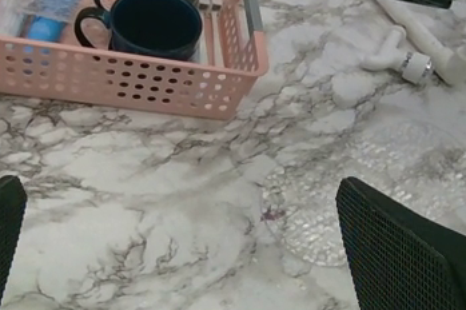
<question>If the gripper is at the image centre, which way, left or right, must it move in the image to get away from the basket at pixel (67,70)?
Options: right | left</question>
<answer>right</answer>
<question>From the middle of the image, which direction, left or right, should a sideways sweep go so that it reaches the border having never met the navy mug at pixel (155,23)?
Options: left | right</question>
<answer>right</answer>
